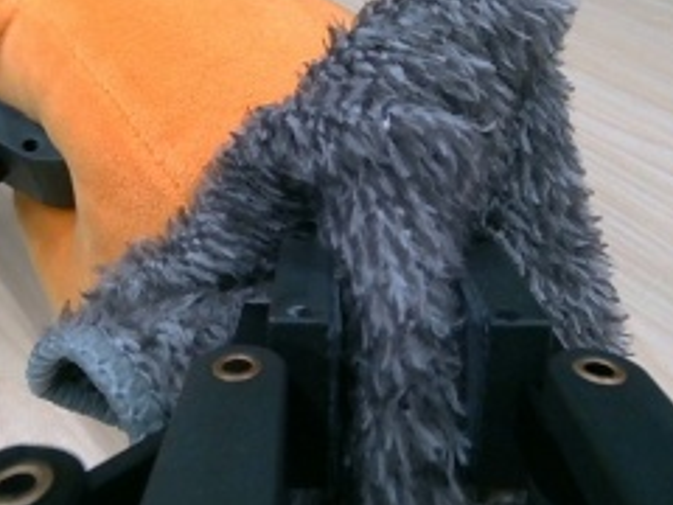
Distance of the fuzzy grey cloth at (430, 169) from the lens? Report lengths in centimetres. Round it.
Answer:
Estimated at 8 cm.
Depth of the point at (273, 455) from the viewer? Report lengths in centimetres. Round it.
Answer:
I'd estimate 6 cm.
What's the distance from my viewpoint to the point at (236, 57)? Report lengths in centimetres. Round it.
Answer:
12 cm.
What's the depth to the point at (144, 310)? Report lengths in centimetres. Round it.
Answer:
Roughly 9 cm from the viewpoint.
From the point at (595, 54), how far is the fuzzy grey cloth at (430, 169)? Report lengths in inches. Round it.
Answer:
Around 13 in.
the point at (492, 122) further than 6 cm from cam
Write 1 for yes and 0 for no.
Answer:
1
